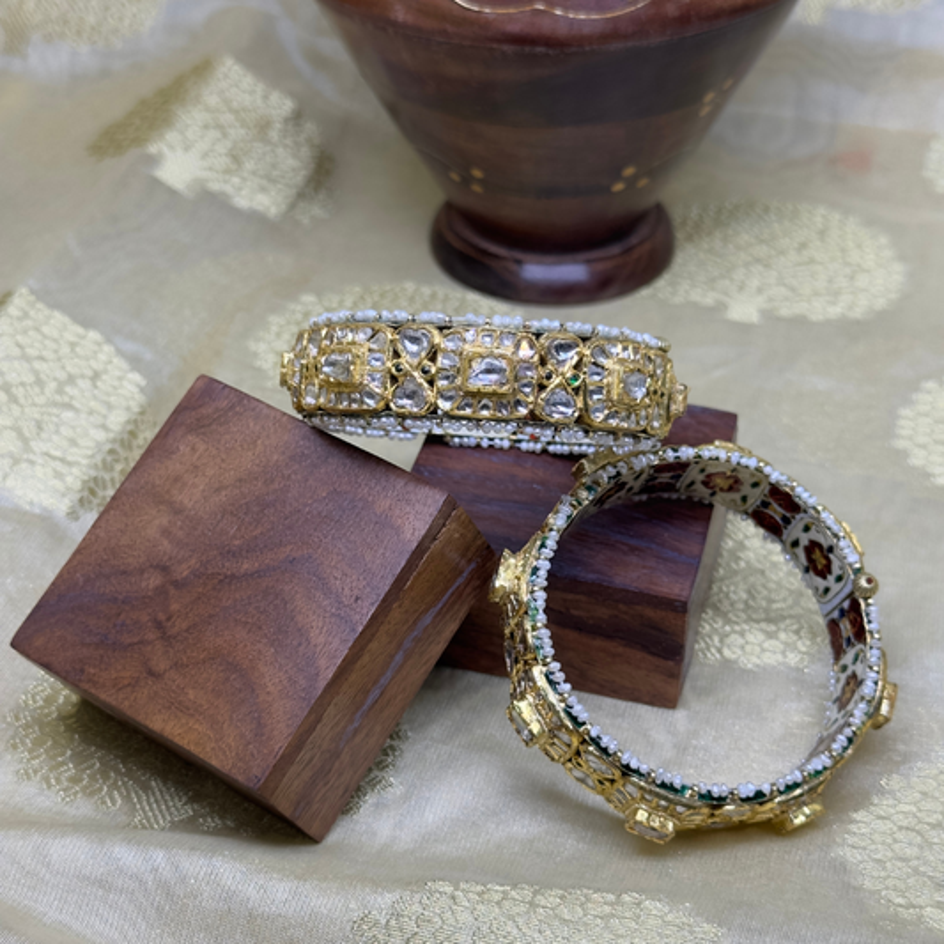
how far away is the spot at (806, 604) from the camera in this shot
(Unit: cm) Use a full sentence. Measured from the camera, the spot at (806, 604) is 35.5 cm away.
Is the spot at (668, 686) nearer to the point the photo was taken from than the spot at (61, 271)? Yes
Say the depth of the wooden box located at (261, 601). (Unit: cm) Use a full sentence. The wooden box located at (261, 601) is at a depth of 29.7 cm.
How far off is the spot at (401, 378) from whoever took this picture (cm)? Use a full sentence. Measured from the camera, the spot at (401, 378) is 30.1 cm away.
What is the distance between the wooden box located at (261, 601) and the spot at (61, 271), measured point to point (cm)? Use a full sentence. The segment joining the wooden box located at (261, 601) and the spot at (61, 271) has a length of 15.4 cm.
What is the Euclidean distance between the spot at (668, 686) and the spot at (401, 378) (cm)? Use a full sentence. The Euclidean distance from the spot at (668, 686) to the spot at (401, 378) measures 8.3 cm.
